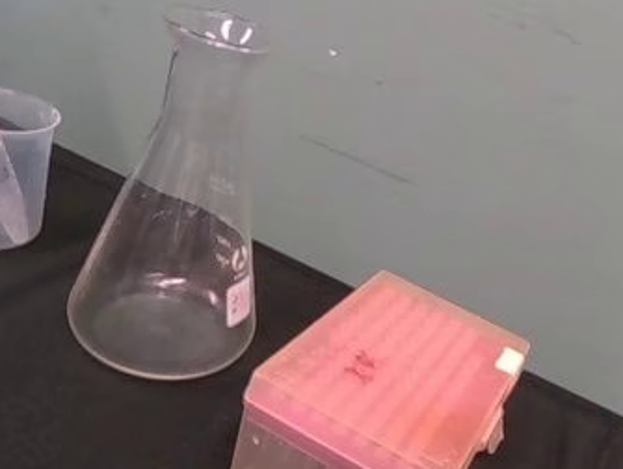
- Depth of the spot at (166, 291) from the viewer?
- about 0.327m
- How far does the spot at (222, 205) lie from the point of view of this shot?
- about 0.322m
- how far is the spot at (374, 211) from the spot at (514, 440) in real life
- about 0.388m
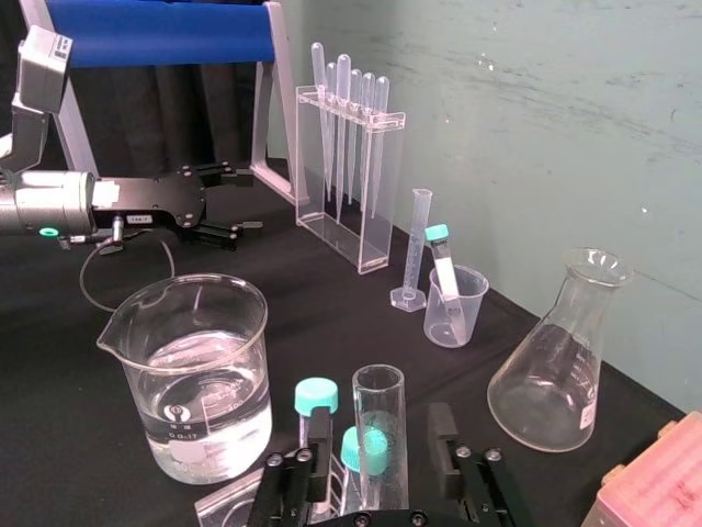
- Depth of the spot at (407, 109) from the viewer?
- about 0.958m
- How far does the spot at (31, 286) lie from the point of view of this shot?
- about 0.482m
- how far is the spot at (407, 109) from the spot at (519, 111) in real life
- about 0.296m
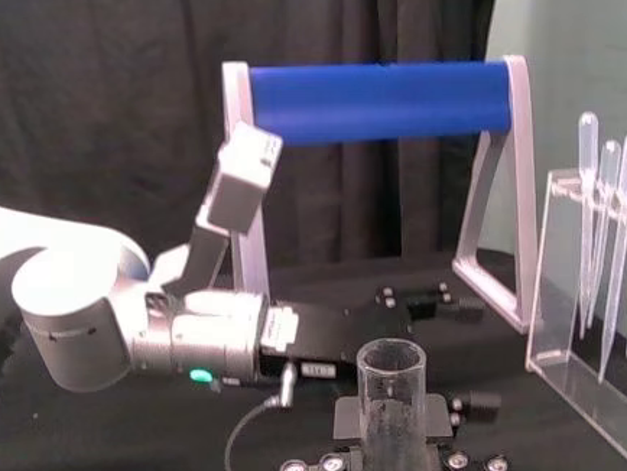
- Depth of the spot at (0, 418) from the viewer?
- about 0.506m
- How far does the spot at (127, 133) lie from the point of view of this shot?
- about 1.187m
- how far is the spot at (127, 133) from the spot at (100, 87) in real life
- about 0.103m
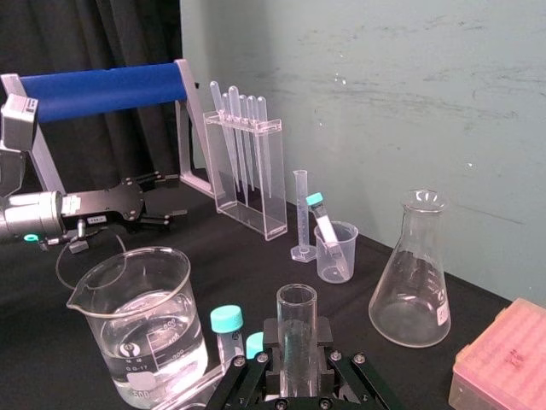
- Depth of the spot at (372, 143) from the viewer?
- about 0.806m
- How far does the spot at (455, 168) lie from the point of view of this shot?
- about 0.661m
- how far is the spot at (172, 26) from the spot at (252, 26) in real life
- about 0.295m
